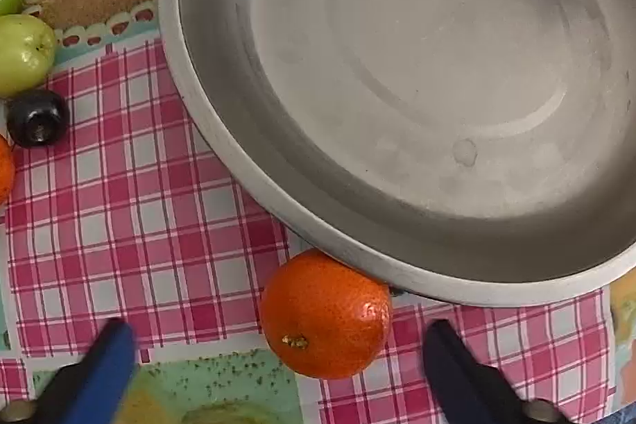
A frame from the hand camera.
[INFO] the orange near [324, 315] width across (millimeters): 38
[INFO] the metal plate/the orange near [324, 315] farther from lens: metal plate
